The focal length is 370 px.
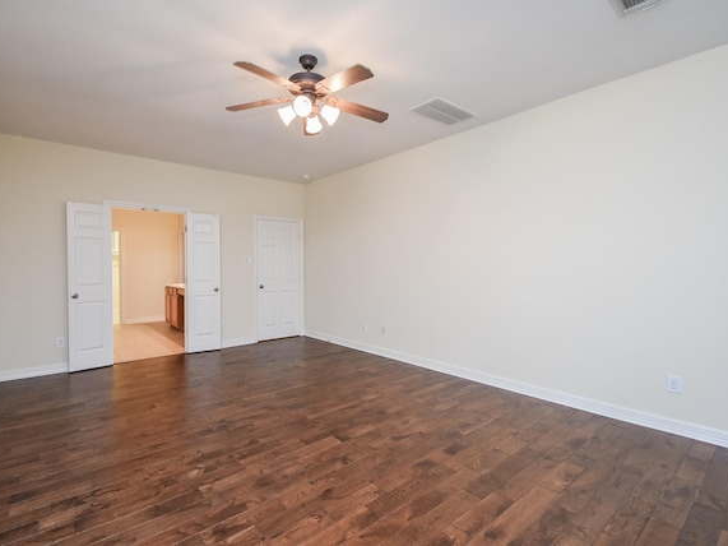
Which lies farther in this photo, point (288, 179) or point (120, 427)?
point (288, 179)

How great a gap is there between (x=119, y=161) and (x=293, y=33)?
374cm

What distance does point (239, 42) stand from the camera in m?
2.48

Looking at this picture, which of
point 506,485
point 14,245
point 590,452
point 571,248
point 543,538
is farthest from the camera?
point 14,245

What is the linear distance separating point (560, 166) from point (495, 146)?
2.41ft

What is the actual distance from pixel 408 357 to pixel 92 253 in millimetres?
4335

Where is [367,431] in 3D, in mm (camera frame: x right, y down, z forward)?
(23, 1268, 2937)

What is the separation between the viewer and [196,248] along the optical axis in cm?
546

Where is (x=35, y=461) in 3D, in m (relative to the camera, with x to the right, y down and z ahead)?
(-2.24, 1.28, 2.40)

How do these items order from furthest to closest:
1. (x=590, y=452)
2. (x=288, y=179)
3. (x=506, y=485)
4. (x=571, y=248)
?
(x=288, y=179) > (x=571, y=248) > (x=590, y=452) > (x=506, y=485)

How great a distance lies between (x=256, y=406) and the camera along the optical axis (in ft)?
11.2

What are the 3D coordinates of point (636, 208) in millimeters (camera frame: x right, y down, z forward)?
(2248, -532, 3149)

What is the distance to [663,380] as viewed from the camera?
10.1ft

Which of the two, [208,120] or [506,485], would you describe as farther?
[208,120]

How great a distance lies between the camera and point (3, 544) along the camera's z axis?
167cm

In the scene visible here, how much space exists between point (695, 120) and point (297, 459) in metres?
3.84

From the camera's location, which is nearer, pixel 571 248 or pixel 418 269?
pixel 571 248

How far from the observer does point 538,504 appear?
2.11m

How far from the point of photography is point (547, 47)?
8.78 ft

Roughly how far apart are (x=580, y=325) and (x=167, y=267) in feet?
27.1

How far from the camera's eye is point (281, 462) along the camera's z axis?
8.08ft

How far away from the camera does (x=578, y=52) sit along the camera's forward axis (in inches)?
109

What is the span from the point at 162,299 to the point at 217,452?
6890 mm
